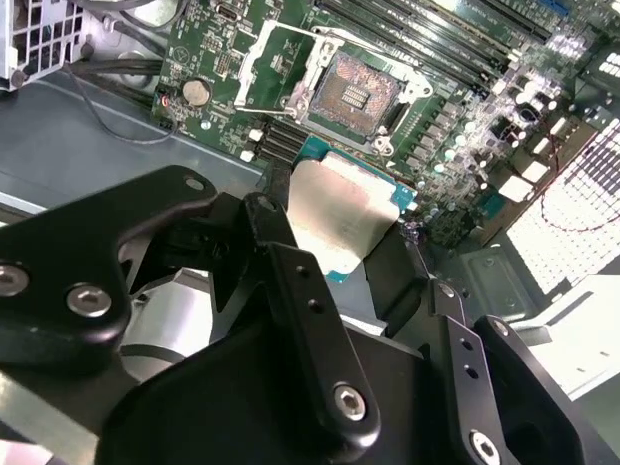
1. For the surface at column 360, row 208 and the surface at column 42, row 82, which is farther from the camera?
The surface at column 42, row 82.
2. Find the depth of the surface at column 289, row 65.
296 millimeters.
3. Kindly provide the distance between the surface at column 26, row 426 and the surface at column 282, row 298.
44 millimeters.
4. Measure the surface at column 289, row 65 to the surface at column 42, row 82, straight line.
190 millimeters.
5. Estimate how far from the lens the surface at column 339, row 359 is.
69 millimeters.
